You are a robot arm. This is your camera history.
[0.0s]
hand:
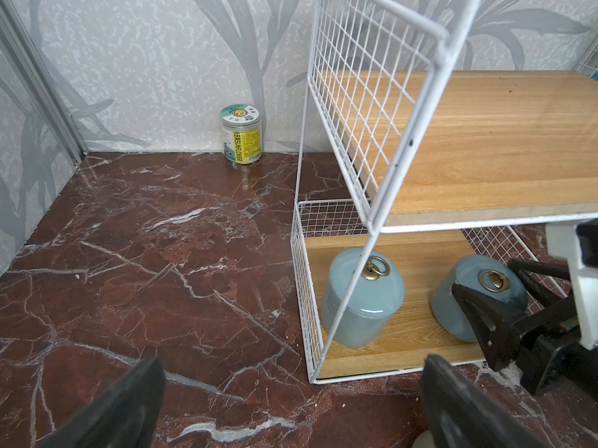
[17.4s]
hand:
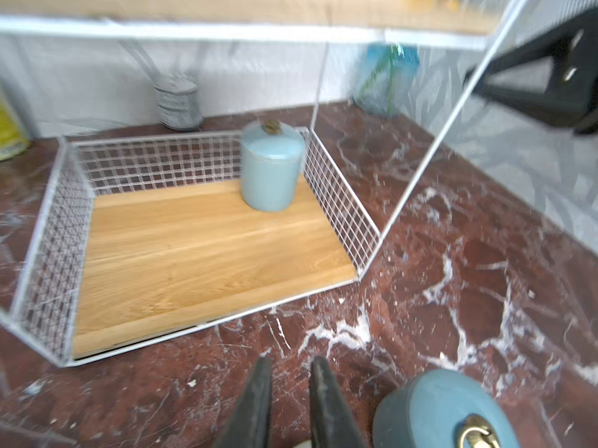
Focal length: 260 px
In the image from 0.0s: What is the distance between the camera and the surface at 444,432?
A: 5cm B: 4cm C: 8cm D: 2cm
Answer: C
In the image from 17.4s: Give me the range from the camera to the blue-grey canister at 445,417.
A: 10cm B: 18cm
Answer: B
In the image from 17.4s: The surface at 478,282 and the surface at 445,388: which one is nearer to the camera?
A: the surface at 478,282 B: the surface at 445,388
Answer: B
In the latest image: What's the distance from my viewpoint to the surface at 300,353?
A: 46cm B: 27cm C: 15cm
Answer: B
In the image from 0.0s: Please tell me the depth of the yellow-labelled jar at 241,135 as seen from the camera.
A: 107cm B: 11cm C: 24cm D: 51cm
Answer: D
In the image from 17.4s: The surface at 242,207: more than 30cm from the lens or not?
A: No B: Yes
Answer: B
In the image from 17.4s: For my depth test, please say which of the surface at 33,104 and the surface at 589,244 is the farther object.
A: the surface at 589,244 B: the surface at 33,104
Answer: A
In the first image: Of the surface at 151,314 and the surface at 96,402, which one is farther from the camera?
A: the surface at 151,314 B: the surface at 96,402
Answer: A
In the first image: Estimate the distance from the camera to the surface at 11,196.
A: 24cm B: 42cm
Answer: B
